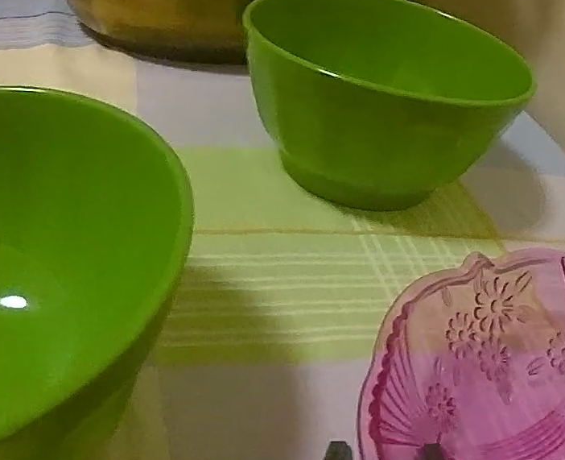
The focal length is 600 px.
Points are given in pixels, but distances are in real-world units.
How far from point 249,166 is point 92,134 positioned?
138 mm

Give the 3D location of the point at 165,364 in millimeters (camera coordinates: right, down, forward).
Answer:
(-43, 47, 212)

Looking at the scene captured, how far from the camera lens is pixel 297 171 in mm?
306

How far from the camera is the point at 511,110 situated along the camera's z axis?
252mm

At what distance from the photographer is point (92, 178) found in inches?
7.54

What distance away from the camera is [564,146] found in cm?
42.3

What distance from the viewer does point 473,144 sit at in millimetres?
265

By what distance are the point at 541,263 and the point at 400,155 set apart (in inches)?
3.32

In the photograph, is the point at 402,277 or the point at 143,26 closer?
the point at 402,277

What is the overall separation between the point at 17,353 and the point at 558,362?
202mm

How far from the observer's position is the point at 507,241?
11.98 inches

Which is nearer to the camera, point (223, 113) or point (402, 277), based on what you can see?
point (402, 277)

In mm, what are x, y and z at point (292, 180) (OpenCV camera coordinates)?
(5, -26, 318)

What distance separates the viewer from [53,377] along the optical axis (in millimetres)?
187

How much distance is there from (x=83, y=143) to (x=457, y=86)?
22.3 cm

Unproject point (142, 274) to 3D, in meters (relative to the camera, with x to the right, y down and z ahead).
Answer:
(-0.039, 0.012, 0.166)

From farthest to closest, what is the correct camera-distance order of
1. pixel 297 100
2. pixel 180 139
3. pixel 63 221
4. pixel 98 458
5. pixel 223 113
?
pixel 223 113 > pixel 180 139 > pixel 297 100 > pixel 63 221 > pixel 98 458

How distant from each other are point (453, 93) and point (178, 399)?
0.765 feet

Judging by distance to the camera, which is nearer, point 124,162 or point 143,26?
point 124,162

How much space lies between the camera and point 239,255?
0.264m

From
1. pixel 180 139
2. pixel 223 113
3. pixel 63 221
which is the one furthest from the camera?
pixel 223 113

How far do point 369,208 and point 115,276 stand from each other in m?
0.157

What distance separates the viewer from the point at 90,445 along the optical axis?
0.140 metres
